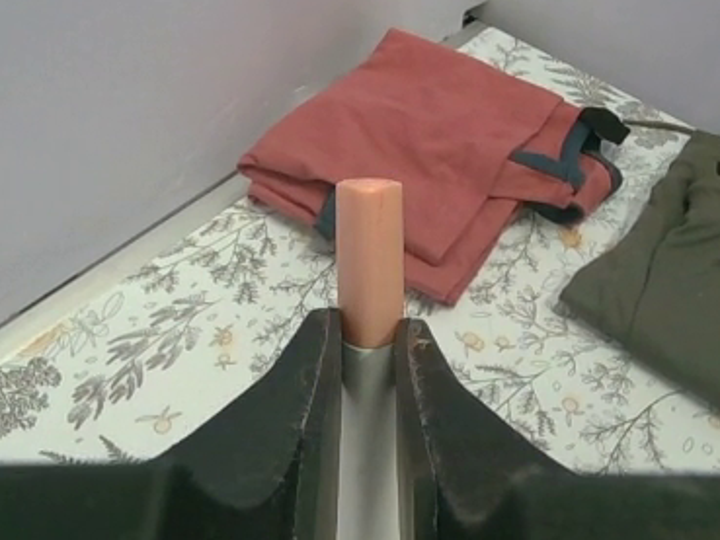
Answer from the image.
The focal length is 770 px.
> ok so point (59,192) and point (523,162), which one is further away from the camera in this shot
point (523,162)
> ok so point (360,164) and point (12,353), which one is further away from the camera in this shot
point (360,164)
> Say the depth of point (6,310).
44.9 centimetres
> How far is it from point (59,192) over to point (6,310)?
7.6 centimetres
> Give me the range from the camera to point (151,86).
46.2 centimetres
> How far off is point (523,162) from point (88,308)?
29.8 centimetres
